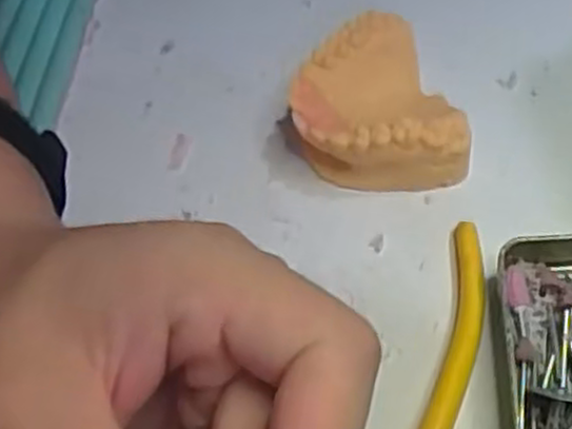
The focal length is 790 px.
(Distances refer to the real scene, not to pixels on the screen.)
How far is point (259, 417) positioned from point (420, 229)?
143mm

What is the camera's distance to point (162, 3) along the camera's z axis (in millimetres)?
381

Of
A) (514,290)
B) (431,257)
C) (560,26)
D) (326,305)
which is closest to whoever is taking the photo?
(326,305)

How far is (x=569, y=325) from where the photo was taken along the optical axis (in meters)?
0.255

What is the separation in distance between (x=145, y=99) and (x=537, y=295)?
184mm

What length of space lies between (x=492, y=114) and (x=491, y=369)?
4.54 inches

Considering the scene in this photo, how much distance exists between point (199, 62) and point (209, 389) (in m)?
0.204

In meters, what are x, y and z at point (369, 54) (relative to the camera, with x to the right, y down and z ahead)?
(0.033, -0.064, 0.311)

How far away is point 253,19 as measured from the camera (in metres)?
0.366

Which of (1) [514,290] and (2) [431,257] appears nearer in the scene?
(1) [514,290]

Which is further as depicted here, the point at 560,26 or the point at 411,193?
the point at 560,26

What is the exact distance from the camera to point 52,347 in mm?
172

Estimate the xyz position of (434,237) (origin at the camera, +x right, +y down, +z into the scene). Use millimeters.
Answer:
(56, 9, 292)

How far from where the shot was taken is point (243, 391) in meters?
0.173

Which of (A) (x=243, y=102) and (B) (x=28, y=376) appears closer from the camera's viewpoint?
(B) (x=28, y=376)

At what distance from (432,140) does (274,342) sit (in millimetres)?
144

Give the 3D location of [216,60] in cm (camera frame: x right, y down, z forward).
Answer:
(-2.9, -6.7, 35.3)

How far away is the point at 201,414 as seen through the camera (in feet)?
0.617

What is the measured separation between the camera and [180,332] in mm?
167

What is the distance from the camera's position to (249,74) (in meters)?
0.345

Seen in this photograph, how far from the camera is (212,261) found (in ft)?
0.565

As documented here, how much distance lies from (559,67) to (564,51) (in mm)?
11

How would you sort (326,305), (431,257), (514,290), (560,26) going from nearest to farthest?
(326,305), (514,290), (431,257), (560,26)
